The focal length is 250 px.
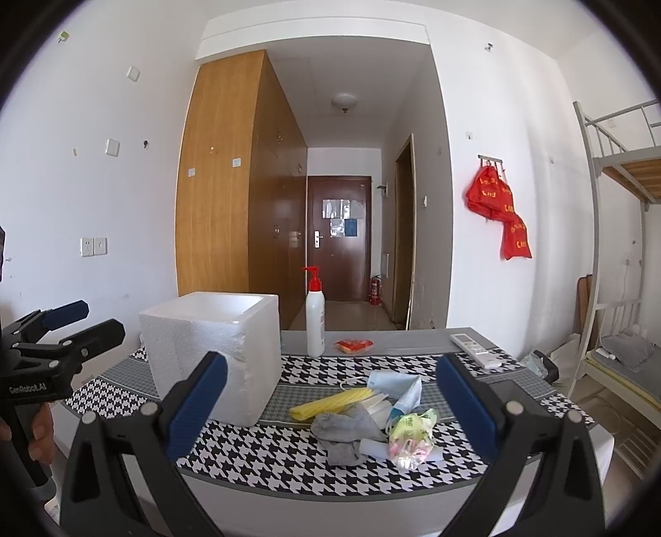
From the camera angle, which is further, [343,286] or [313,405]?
[343,286]

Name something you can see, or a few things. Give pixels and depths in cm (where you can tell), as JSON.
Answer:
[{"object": "white foam box", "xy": [186, 348], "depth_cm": 28.5}, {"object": "table", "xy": [288, 463], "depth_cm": 24.3}, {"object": "bunk bed", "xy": [596, 227]}, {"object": "white remote", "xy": [475, 350], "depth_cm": 49.4}, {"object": "yellow cloth", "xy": [331, 403], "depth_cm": 33.2}, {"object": "red-capped pump bottle", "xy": [315, 318], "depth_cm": 53.0}]

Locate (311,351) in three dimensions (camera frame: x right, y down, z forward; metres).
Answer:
(-0.042, 0.154, 0.542)

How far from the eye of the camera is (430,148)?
1.620m

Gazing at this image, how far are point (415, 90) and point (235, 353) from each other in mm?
2460

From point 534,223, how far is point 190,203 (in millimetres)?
2402

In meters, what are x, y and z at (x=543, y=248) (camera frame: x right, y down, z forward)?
(1.529, -0.233, 1.333)

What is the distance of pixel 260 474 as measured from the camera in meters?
0.220

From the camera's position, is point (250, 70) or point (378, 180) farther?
point (378, 180)

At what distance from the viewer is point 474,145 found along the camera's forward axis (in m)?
1.258

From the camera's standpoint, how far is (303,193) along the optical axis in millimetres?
3645

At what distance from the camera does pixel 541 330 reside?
1.430 m

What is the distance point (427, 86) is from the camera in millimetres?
1416

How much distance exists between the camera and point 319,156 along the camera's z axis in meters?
3.789

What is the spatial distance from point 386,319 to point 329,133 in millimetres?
2716

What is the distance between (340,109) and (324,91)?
18.23 inches

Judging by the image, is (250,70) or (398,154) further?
(398,154)

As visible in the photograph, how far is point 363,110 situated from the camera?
8.099ft
